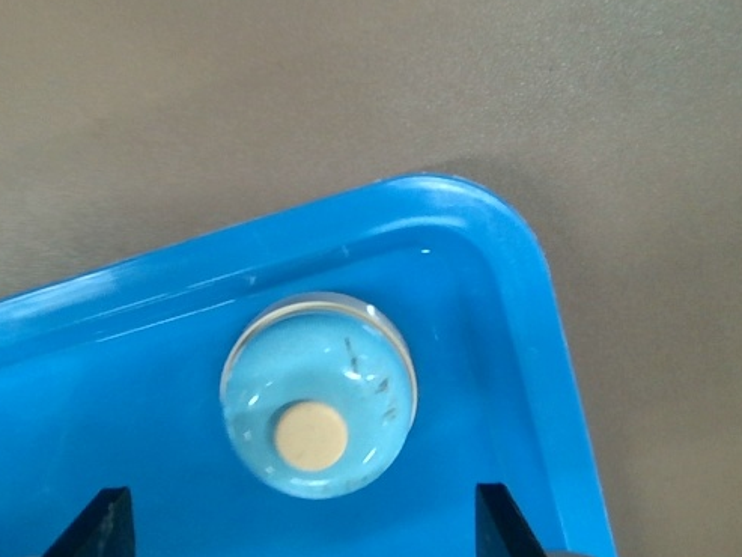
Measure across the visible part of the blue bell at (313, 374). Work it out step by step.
Actual span ≈ 6.1 cm
Edge pixels: (294, 297), (344, 495)
Apparent span = sqrt((344 - 294)^2 + (495 - 297)^2) = 204 px
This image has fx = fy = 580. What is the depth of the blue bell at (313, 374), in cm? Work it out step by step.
Distance from the camera = focal length * actual span / apparent span = 580 * 6.1 / 204 = 17.3 cm
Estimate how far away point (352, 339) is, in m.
0.169
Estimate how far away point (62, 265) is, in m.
0.198
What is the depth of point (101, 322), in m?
0.194
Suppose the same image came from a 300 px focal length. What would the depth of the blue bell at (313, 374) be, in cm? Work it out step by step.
Distance from the camera = focal length * actual span / apparent span = 300 * 6.1 / 204 = 9.0 cm
